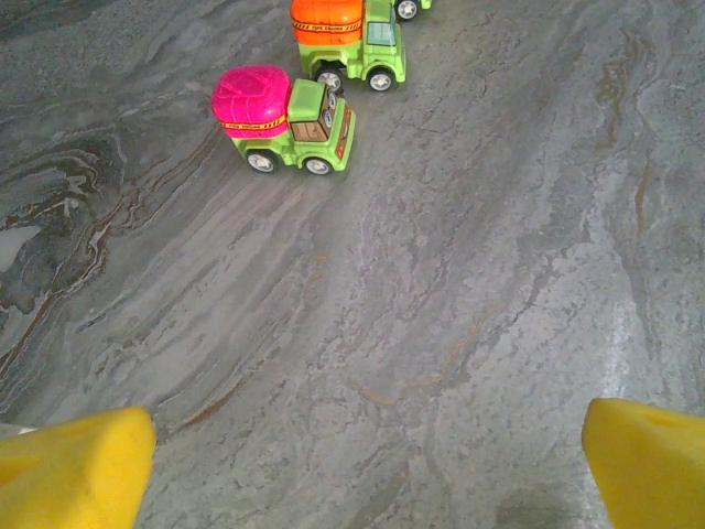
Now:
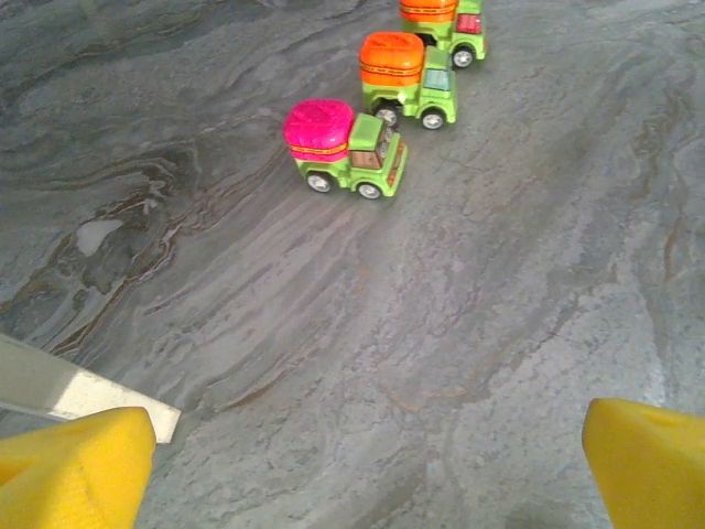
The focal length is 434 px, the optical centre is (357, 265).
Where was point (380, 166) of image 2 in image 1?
[327, 138]
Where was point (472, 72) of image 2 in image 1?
[418, 23]
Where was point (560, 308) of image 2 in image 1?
[534, 275]
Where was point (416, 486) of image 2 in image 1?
[400, 487]
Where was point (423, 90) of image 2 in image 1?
[367, 48]
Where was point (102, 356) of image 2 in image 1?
[32, 385]
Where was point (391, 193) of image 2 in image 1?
[342, 166]
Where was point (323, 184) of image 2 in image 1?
[266, 163]
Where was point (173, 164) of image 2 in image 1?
[93, 156]
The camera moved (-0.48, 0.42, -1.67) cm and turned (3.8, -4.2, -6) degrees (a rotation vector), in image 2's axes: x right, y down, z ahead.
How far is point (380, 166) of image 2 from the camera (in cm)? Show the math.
In image 1: (327, 138)
Lens distortion: small
Without the rotation = (327, 138) rotated by (-3.8, 4.2, 6) degrees = (371, 168)
Disparity in x = 371 − 380 = -9 px, too small to triangulate
Estimated depth ≈ 18.0 cm
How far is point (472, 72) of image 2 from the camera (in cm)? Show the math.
In image 1: (418, 23)
Lens distortion: small
Without the rotation = (418, 23) rotated by (-3.8, 4.2, 6) degrees = (471, 65)
Disparity in y = 65 − 72 = -7 px, too small to triangulate
Estimated depth ≈ 23.6 cm
